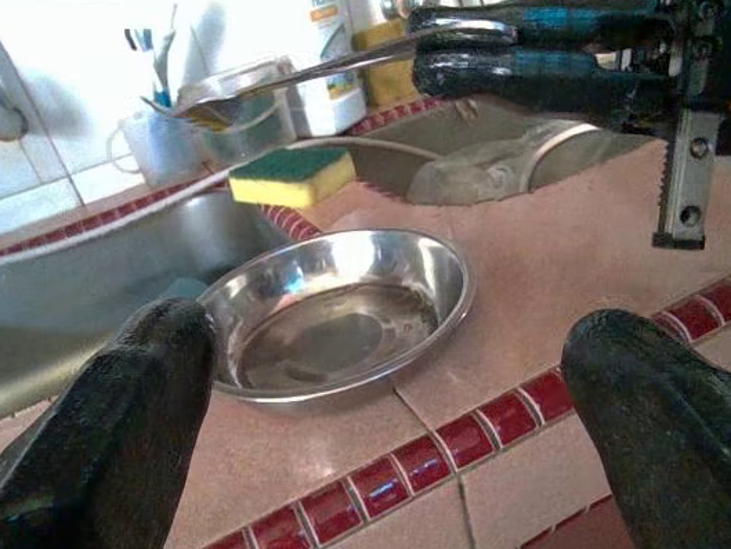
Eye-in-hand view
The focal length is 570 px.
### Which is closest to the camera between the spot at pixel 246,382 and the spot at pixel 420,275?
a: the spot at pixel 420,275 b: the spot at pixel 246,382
b

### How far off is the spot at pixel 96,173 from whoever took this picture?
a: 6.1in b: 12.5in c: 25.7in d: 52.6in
c

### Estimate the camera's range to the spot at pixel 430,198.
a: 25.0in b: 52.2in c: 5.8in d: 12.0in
a

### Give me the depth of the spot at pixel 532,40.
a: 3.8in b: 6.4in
b

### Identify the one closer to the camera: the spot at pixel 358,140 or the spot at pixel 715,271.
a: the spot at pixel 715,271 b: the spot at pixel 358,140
a

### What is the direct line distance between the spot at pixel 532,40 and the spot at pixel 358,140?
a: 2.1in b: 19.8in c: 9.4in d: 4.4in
b

